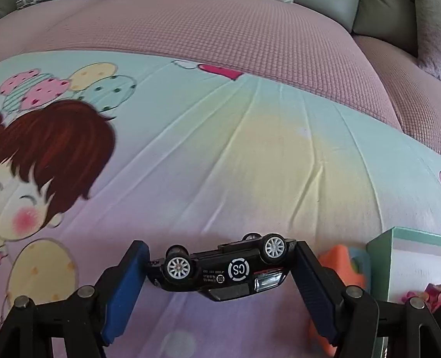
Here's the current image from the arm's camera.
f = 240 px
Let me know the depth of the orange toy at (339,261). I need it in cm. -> 12.5 centimeters
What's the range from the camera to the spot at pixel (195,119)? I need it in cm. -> 19.6 centimeters
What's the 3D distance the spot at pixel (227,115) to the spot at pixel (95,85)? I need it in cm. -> 14.5 centimeters
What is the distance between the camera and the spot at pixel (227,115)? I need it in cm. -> 20.3 centimeters
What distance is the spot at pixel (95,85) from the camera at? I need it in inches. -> 8.3 inches
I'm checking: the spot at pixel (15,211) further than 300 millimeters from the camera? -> no
